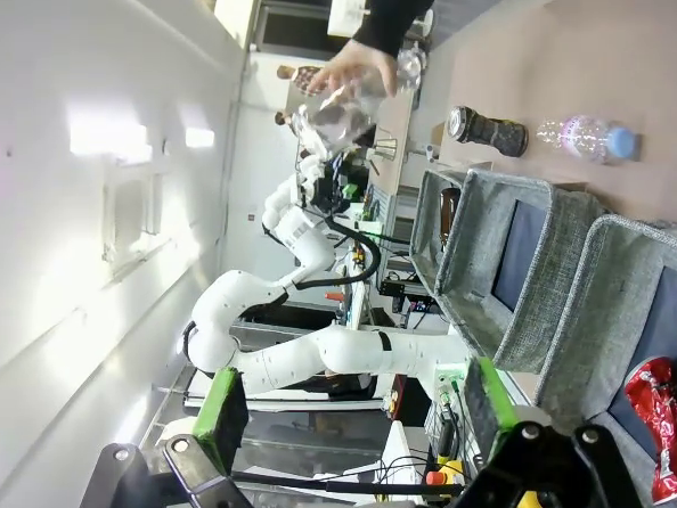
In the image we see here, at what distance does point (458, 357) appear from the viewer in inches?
40.15

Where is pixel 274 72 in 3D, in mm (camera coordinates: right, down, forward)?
(-949, -2670, 5628)

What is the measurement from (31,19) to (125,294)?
2245mm

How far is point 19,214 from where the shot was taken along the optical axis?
170.8cm

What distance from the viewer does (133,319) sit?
325.5 centimetres

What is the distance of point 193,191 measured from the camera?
4.464 m

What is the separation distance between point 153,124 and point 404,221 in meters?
2.322

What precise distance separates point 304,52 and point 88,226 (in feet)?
14.638

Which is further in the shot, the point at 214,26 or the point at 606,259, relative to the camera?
the point at 214,26

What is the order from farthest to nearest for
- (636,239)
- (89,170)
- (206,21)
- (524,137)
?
(206,21)
(89,170)
(524,137)
(636,239)

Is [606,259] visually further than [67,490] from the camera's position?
No

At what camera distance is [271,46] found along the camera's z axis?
567.2 centimetres

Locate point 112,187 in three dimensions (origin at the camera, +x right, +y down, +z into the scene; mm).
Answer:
(-1653, -492, 2686)

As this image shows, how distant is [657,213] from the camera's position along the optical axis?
32.4 centimetres

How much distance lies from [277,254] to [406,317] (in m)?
3.565

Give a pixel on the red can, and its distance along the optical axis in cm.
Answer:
(662,429), 22.8 cm

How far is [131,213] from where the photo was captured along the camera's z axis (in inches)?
120.01

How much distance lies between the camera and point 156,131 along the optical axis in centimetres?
330.0
